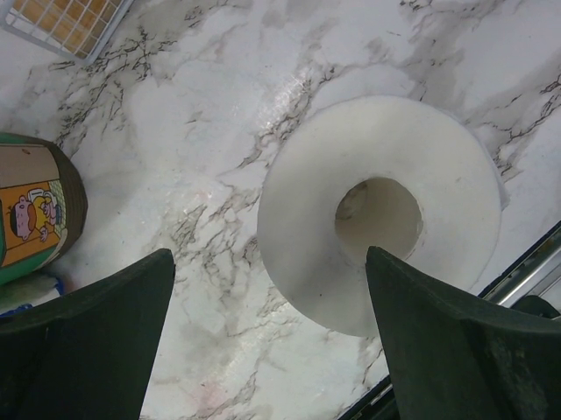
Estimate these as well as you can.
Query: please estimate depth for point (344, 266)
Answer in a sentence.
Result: Relative to the camera, point (344, 266) sits at a depth of 15.6 centimeters.
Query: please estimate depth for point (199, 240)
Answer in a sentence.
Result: Relative to the camera, point (199, 240) sits at a depth of 27.5 centimeters.
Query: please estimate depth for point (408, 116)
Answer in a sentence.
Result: Relative to the camera, point (408, 116) sits at a depth of 14.2 centimeters.
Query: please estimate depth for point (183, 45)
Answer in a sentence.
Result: Relative to the camera, point (183, 45) sits at a depth of 25.2 centimeters.
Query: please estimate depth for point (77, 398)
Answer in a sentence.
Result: Relative to the camera, point (77, 398) sits at a depth of 7.9 centimeters.
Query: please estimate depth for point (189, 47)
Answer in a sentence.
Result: Relative to the camera, point (189, 47) sits at a depth of 25.2 centimeters.
